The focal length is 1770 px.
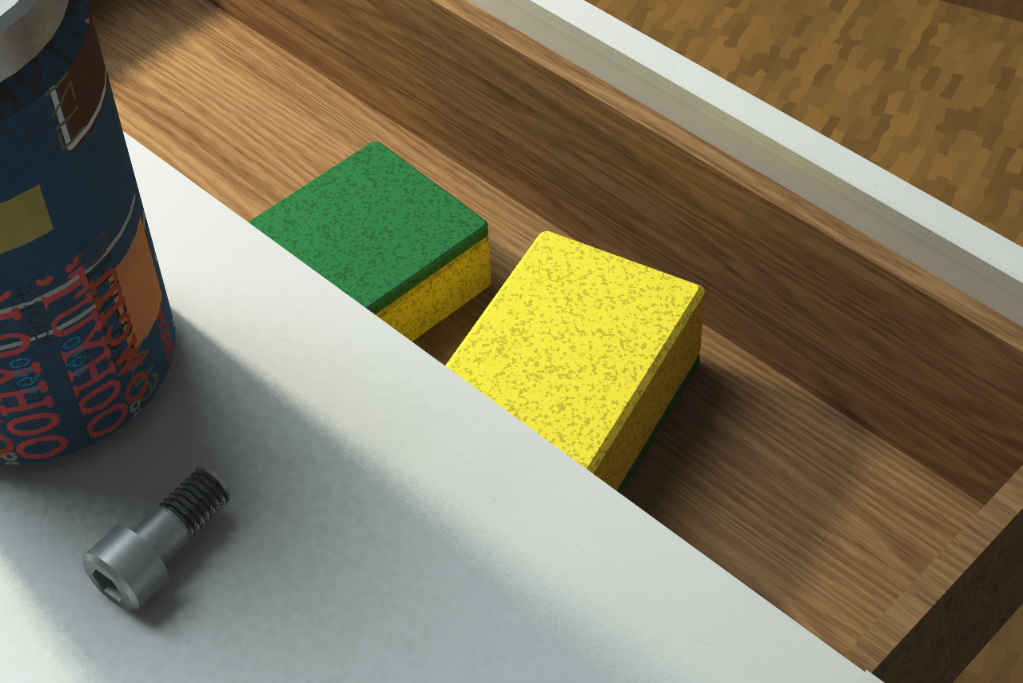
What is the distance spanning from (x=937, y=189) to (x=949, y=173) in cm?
2.0

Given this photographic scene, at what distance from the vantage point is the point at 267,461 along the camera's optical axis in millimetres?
463

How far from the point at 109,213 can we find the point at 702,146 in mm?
220

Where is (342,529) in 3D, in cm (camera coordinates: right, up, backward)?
(-4.3, -4.7, -44.9)

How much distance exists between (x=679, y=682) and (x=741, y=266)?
0.20 metres

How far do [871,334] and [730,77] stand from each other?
2.693ft

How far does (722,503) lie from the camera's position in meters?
0.57

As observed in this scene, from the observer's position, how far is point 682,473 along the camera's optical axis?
0.58 metres

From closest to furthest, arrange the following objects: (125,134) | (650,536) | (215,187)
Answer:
(650,536) < (125,134) < (215,187)

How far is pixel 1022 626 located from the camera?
1.03m

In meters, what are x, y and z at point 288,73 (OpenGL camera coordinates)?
(-0.090, 0.108, -0.718)

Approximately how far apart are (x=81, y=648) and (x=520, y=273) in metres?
0.21

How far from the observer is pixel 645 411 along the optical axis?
0.57 m

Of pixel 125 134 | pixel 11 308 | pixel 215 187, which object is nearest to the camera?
pixel 11 308

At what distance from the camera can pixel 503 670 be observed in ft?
1.38

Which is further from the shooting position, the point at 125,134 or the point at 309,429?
the point at 125,134

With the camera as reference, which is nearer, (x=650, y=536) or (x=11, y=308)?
(x=11, y=308)

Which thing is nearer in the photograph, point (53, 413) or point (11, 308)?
point (11, 308)

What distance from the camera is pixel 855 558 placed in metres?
0.56

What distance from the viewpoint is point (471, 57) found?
0.63 m

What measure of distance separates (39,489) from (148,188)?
0.365 feet

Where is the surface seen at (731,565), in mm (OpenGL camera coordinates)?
(69, -70, -559)

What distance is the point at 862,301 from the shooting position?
55.3 cm
